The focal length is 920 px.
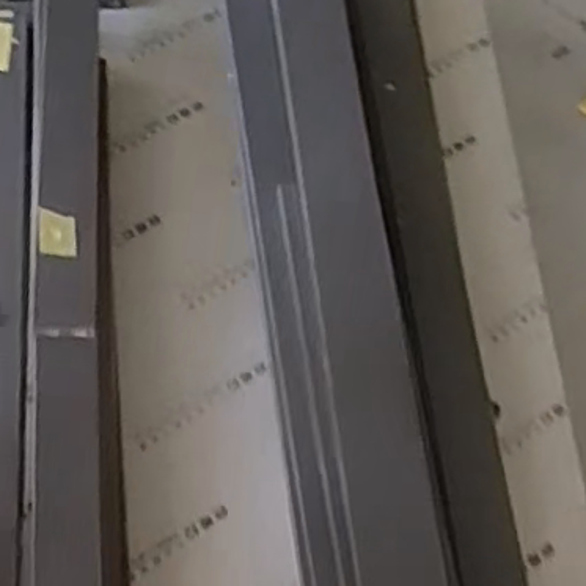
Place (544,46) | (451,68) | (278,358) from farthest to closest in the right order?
(544,46) → (451,68) → (278,358)

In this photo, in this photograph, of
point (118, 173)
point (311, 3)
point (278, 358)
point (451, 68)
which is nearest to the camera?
point (278, 358)

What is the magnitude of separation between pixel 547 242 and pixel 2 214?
146.4 centimetres

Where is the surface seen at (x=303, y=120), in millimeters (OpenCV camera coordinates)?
(9, -147, 794)

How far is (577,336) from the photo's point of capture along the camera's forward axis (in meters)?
1.95

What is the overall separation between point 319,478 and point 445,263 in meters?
0.28

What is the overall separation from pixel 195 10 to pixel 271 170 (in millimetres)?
339

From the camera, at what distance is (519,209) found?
93.8 centimetres

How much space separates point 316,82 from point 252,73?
0.06 metres

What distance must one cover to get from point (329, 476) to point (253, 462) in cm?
14.5

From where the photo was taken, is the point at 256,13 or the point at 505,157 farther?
the point at 505,157

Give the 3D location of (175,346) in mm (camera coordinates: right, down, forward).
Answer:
(-109, 50, 852)

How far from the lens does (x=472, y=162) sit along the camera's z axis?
974 mm

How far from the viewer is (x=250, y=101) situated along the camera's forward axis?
79.7cm

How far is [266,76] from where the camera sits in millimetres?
813

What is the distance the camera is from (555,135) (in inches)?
68.56

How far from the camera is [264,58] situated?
820 millimetres

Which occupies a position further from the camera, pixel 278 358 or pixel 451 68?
pixel 451 68

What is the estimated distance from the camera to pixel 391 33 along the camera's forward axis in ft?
2.97

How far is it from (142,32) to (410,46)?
12.16 inches

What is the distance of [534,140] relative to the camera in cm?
174.3

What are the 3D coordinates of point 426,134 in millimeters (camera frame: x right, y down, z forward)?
(127, -150, 887)
